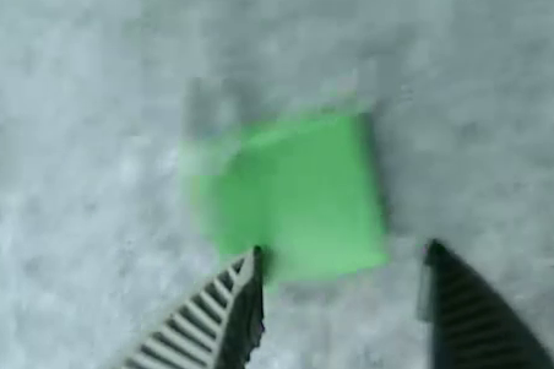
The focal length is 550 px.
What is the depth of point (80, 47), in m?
0.10
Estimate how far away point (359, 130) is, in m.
0.11
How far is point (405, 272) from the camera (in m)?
0.13
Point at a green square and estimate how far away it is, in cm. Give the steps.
Pixel: (294, 196)
Opposite edges: (195, 216), (379, 185)
Apparent size = sqrt((379 - 195)**2 + (216 - 185)**2) = 187 px
Actual size ~ 4.0 cm
Distance = focal length * actual size / apparent size = 550 * 4.0 / 187 = 11.8 cm
